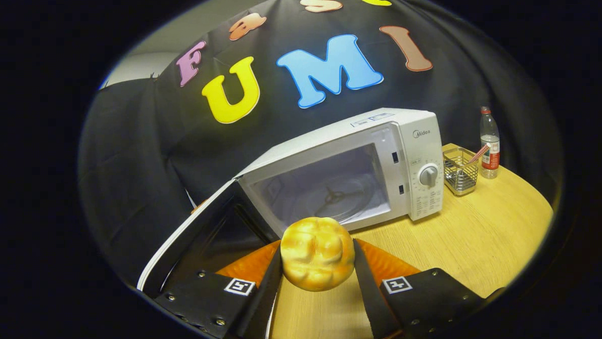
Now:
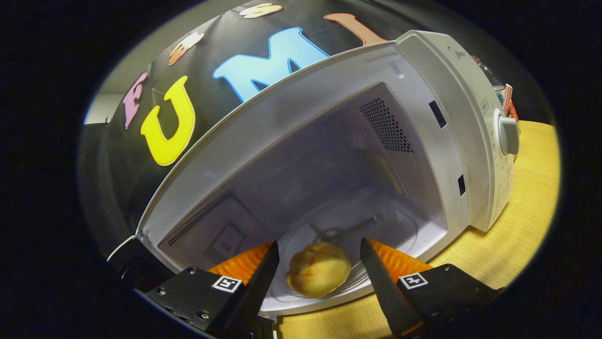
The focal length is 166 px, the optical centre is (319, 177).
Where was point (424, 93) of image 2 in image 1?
[392, 148]
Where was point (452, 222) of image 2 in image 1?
[394, 207]
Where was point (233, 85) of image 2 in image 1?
[294, 76]
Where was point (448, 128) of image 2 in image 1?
[398, 164]
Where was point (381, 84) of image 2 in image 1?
[373, 143]
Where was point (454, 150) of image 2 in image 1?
[398, 174]
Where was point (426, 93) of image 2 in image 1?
[393, 148]
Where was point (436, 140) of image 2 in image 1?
[390, 168]
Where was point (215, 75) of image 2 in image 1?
[278, 63]
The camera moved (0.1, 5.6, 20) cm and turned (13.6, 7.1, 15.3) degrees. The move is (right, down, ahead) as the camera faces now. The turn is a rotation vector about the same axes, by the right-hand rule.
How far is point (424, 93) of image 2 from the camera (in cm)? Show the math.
Same point in image 1: (392, 148)
Lens distortion: too large to triangulate
Depth by eye ≈ 9.4 cm
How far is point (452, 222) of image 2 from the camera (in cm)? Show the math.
Same point in image 1: (394, 207)
Lens distortion: too large to triangulate
Depth by eye ≈ 13.6 cm
